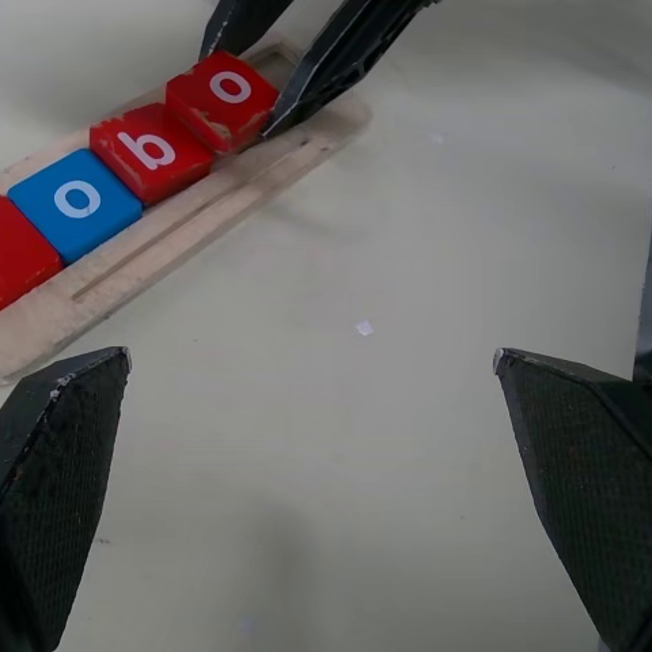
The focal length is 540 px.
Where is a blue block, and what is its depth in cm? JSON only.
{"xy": [76, 203], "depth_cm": 17.2}
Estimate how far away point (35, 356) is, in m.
0.154
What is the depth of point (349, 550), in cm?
14.7
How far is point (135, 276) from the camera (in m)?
0.170
